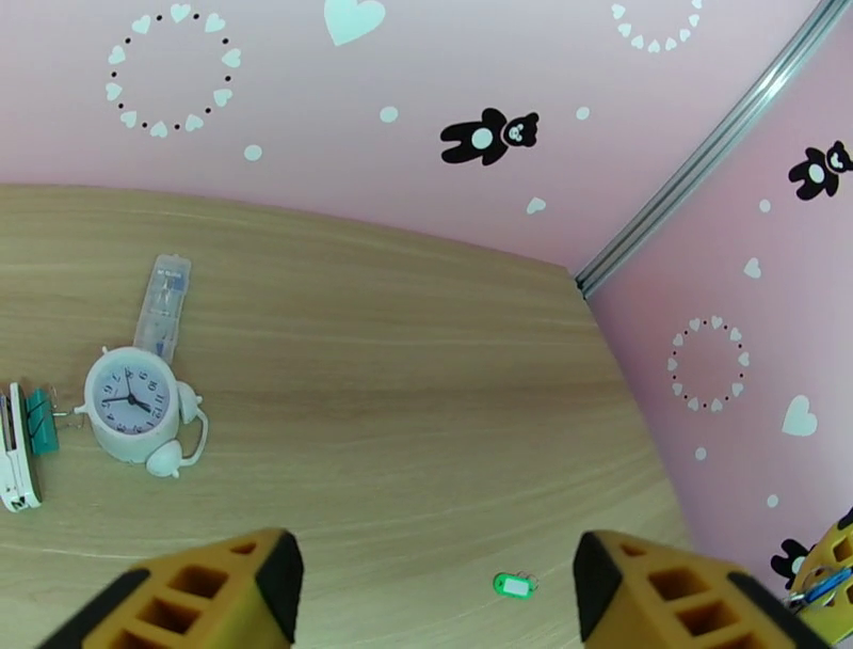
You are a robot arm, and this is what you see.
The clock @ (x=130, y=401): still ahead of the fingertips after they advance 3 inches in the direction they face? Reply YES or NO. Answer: YES
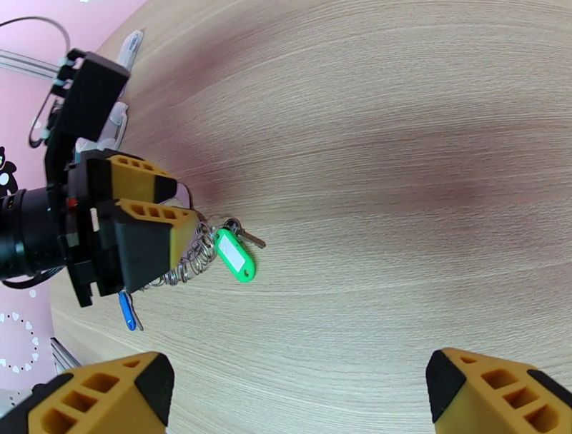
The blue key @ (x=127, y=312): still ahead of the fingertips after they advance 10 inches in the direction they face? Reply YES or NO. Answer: NO
